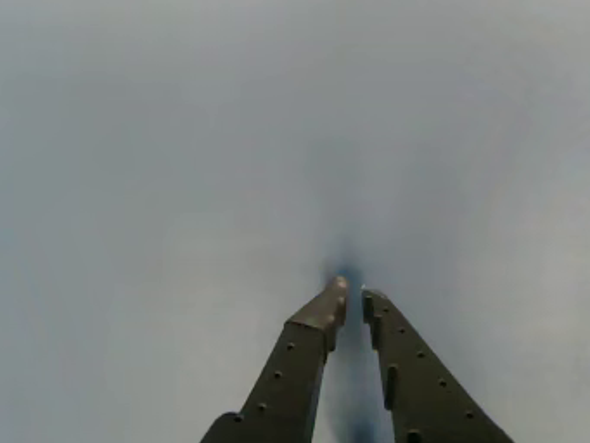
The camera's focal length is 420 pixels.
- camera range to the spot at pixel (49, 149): 17.5 cm
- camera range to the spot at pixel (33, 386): 18.2 cm
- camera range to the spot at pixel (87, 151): 17.3 cm
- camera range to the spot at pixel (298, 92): 16.1 cm
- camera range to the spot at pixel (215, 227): 16.8 cm
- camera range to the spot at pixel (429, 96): 15.4 cm
